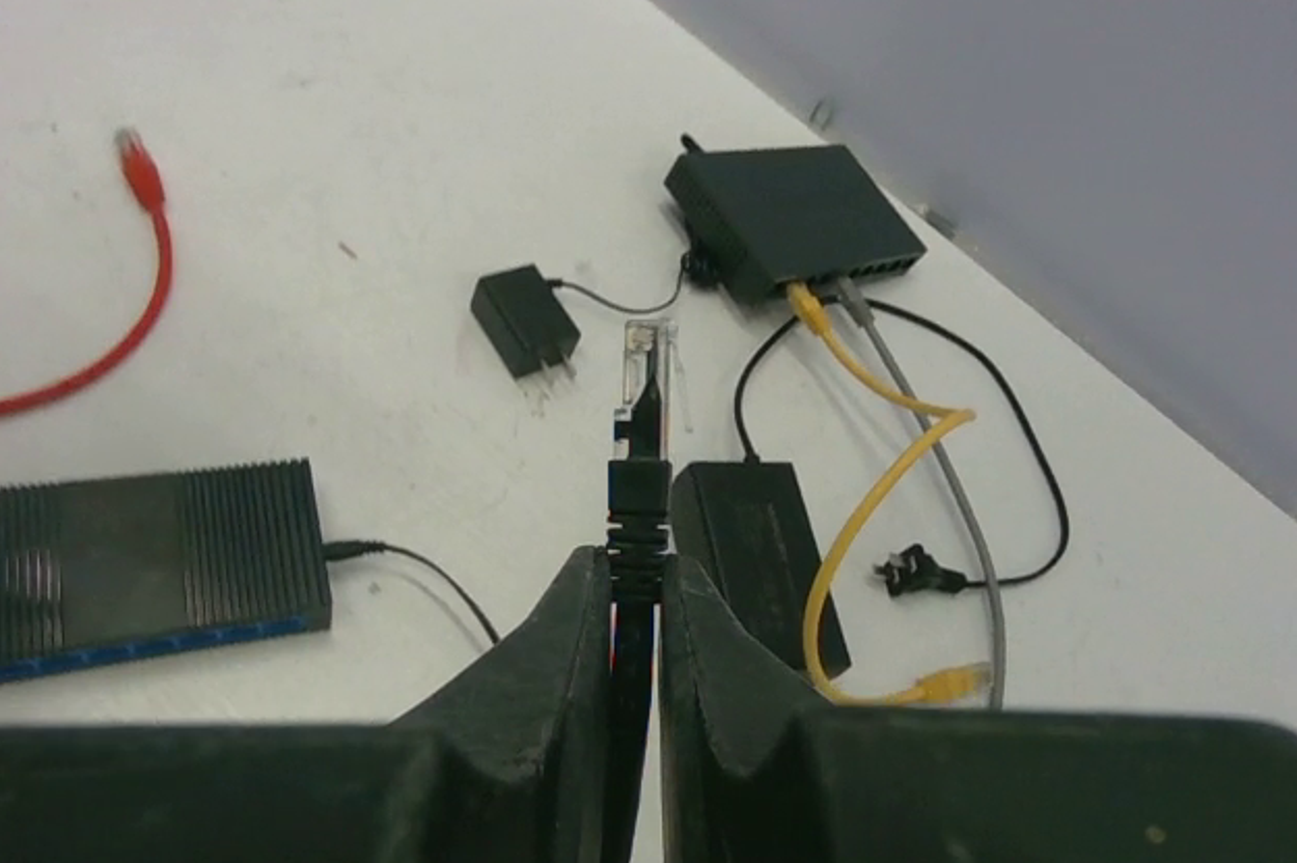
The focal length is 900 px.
The span of the plug located at (519, 314) from edge to edge is 3.9 cm.
Of the ribbed black switch box located at (61, 577) and the plug located at (519, 314), nearest the camera position is the ribbed black switch box.
A straight line from the ribbed black switch box located at (61, 577) to the plug located at (519, 314) would be 22.6 cm long.
